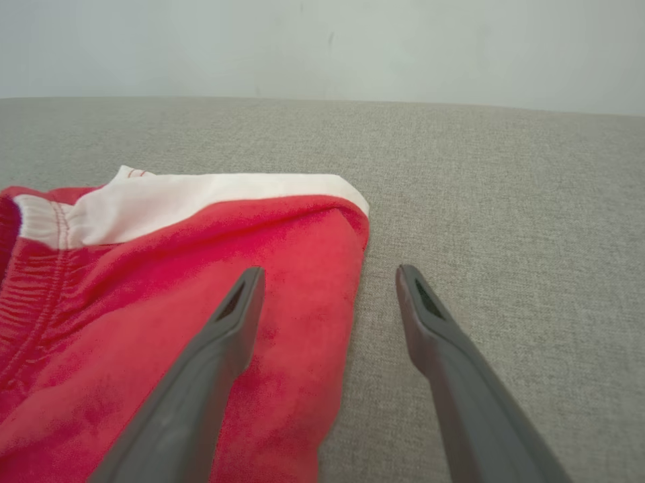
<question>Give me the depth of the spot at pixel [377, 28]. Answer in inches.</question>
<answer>15.7 in</answer>
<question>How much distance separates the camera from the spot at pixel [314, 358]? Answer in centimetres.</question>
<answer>10.6 cm</answer>
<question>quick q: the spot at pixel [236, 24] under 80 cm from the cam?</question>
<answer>Yes</answer>
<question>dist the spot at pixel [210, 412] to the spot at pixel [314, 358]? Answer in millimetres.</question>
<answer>43 mm</answer>
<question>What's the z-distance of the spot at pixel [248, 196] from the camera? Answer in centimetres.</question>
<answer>15.3 cm</answer>
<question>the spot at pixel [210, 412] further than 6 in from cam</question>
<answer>No</answer>
